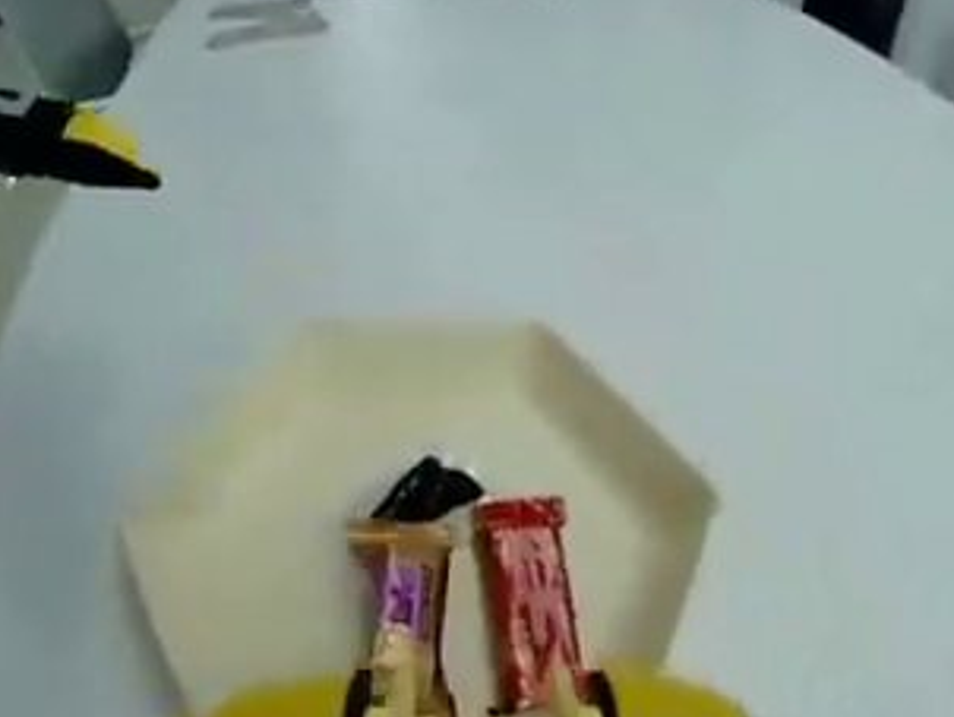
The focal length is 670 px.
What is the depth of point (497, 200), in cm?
43.3
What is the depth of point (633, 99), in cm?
59.0
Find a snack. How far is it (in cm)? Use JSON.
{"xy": [532, 604], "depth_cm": 21.9}
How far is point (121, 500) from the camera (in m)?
0.253
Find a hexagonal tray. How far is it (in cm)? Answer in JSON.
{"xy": [251, 585], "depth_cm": 22.9}
